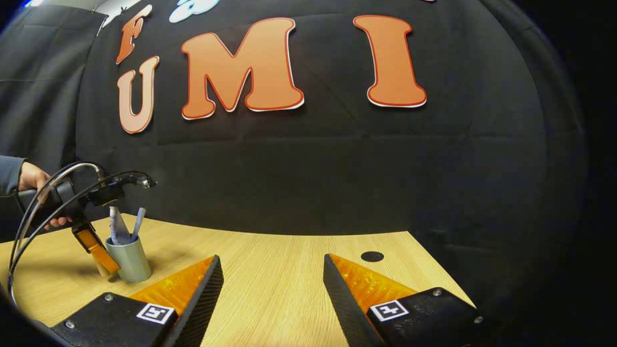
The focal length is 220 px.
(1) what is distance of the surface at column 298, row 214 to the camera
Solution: 58.6cm
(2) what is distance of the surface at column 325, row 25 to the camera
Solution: 44.2cm
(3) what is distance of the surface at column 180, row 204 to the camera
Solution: 64.4cm
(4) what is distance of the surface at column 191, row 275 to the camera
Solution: 10.7cm
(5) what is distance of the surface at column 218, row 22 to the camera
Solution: 47.2cm
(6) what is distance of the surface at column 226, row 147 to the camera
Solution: 57.0cm
